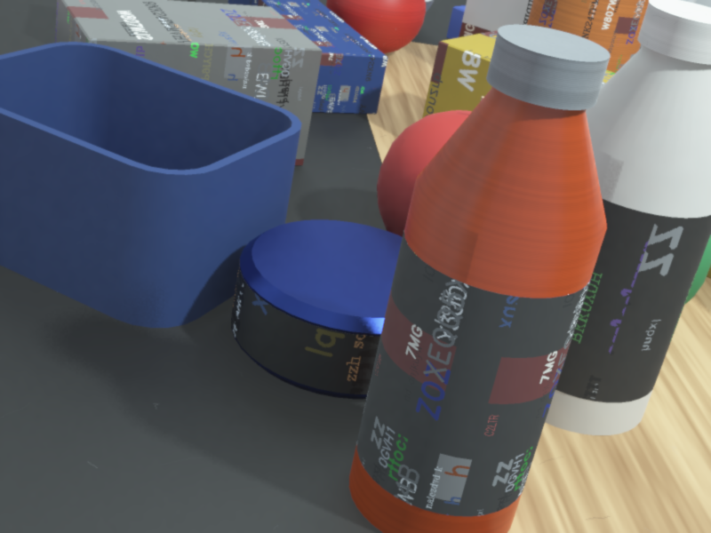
The z-distance from the camera to the bottle @ (643, 220) is 35.6 centimeters.
Relative to the camera, the bin @ (122, 206) sits at a depth of 38.8 centimeters.
In this image, the depth of the can @ (315, 303) is roughly 37.6 centimeters.
The camera depth at pixel (673, 346) is 46.9 centimeters.
In the real scene, the bottle @ (643, 220) and the bin @ (122, 206) are separated by 18.4 centimeters, point to point.
